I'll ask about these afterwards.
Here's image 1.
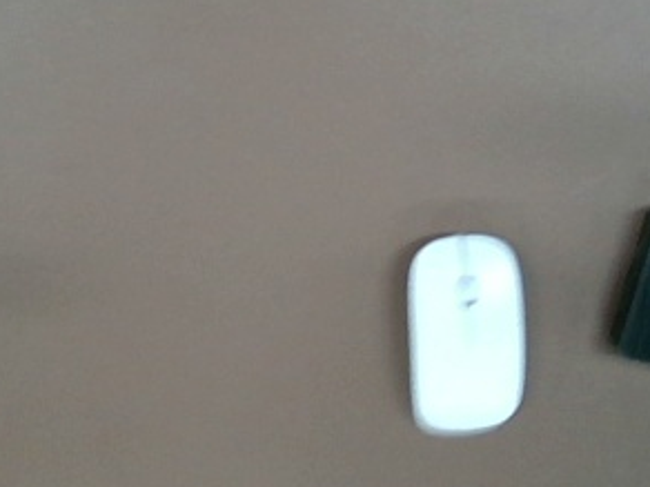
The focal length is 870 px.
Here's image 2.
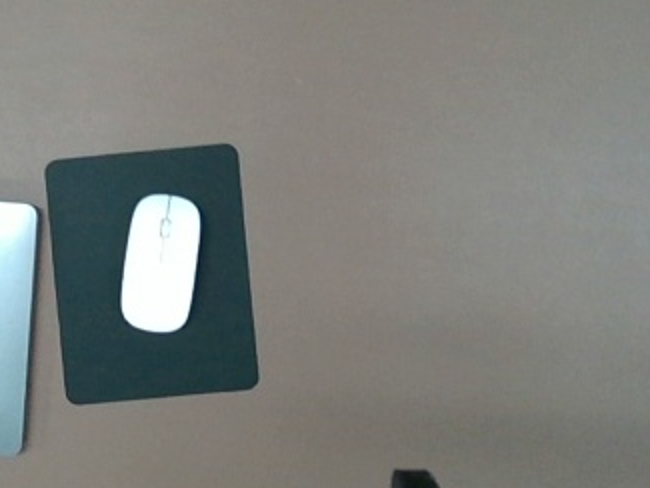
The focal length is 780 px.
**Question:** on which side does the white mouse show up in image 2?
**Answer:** left

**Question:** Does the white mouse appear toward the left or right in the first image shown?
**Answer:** right

